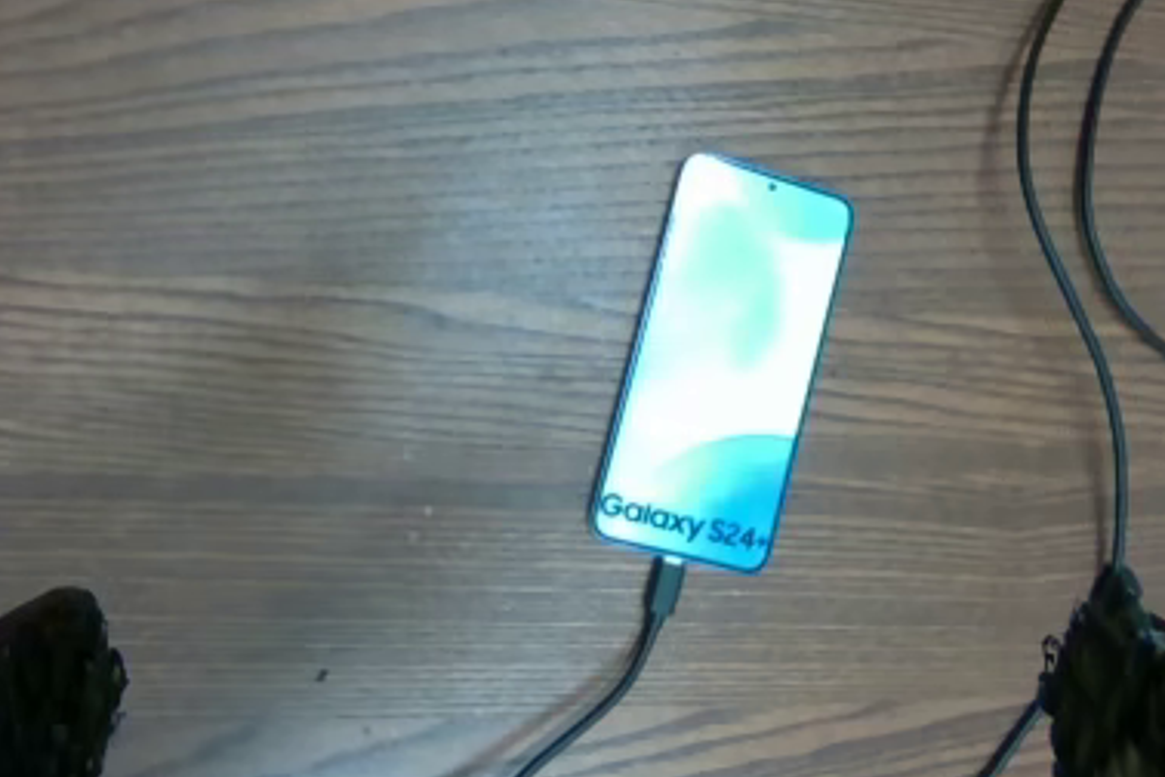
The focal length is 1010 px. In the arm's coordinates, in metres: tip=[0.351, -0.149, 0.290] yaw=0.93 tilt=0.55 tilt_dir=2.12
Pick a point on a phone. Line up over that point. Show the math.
Phone: pixel (756, 235)
Where the gripper would land: (426, 419)
Offset right in the image: about 0.129 m
Offset up in the image: about 0.074 m
Image right, in the arm's axes = (cos(yaw), sin(yaw)) = (cos(0.93), sin(0.93)) = (0.598, 0.802)
Image up, in the arm's axes = (-sin(yaw), cos(yaw)) = (-0.802, 0.598)
Move = offset right * image right + offset up * image up = 0.129 * (0.598, 0.802) + 0.074 * (-0.802, 0.598) = (0.018, 0.148) m
Goal = tip + move = (0.351, -0.149) + (0.018, 0.148) = (0.369, -0.001) m
Length of the move = sqrt(0.018^2 + 0.148^2) = 0.149 m
Lined up to begin with (within 0.02 m)? 0.149 >= 0.02, so no
